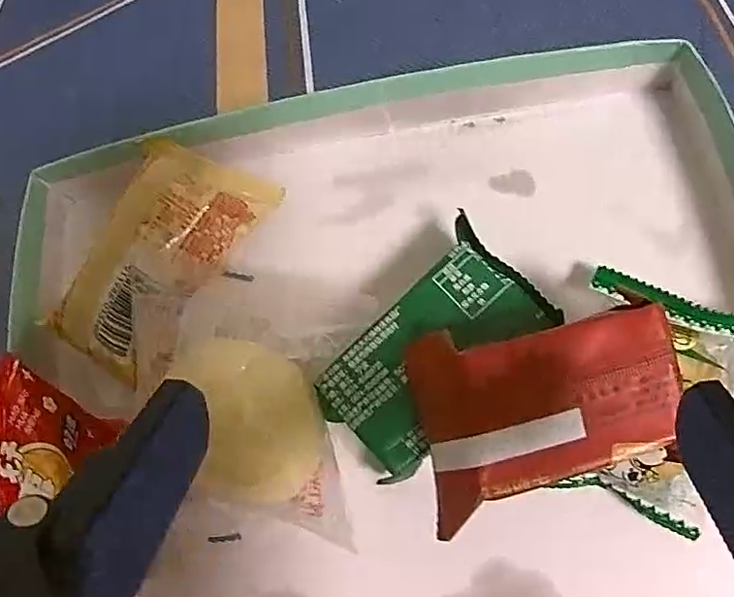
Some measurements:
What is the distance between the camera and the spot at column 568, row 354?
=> 0.151 metres
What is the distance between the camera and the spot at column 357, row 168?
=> 0.235 metres
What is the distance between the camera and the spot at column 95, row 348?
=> 0.203 metres
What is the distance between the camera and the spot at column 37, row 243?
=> 0.243 metres
